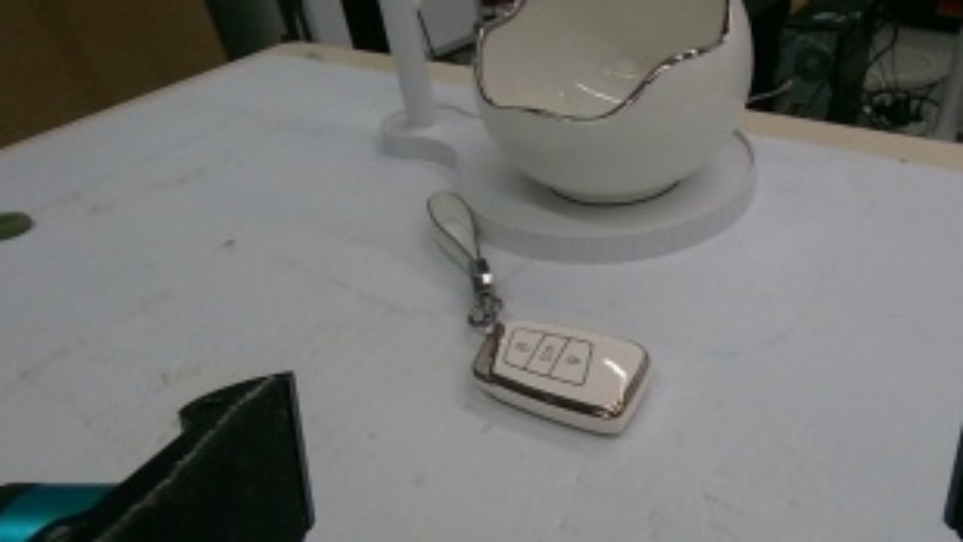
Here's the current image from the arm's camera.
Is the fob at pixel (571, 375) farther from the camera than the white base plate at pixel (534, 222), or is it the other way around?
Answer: I'd go with the white base plate.
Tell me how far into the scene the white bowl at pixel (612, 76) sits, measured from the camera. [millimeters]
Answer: Approximately 373 millimeters.
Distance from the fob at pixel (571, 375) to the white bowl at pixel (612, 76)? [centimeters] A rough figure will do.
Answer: Around 21 centimeters, point to point.
